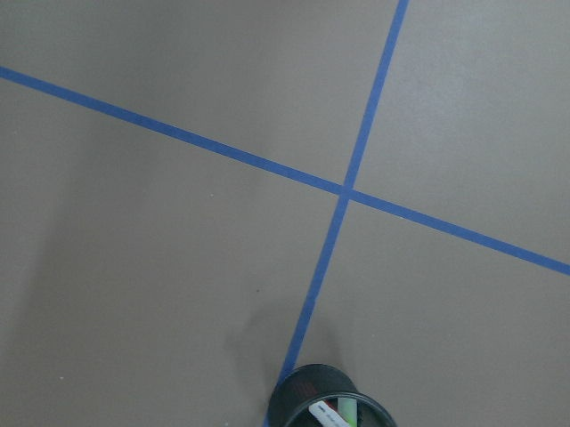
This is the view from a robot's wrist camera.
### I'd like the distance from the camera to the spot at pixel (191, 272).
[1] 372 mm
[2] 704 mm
1

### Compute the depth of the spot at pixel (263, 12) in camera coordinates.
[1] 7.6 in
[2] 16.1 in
2

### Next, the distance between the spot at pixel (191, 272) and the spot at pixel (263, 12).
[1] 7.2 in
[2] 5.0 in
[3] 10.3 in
3

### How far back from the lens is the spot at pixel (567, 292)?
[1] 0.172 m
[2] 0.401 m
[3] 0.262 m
2

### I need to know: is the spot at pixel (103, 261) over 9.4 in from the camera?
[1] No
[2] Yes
2

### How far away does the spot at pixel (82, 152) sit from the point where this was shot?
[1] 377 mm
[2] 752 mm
1

